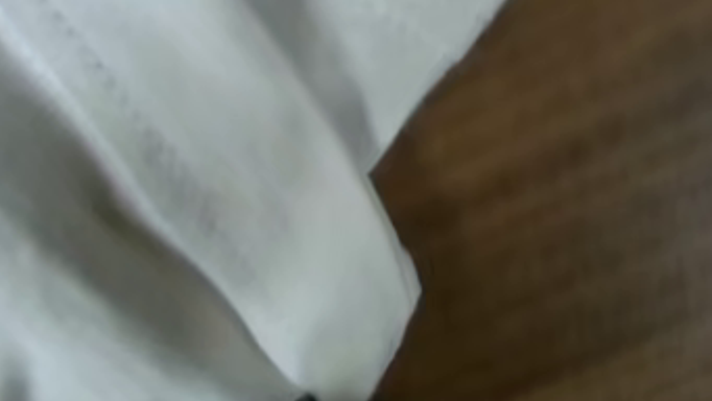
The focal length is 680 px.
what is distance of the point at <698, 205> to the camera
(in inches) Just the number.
3.4
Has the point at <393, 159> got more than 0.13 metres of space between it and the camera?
No.
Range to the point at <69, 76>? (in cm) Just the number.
8.5
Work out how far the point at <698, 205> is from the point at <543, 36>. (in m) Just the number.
0.030
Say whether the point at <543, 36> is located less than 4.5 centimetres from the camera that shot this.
No.
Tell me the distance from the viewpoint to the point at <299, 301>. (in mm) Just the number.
91
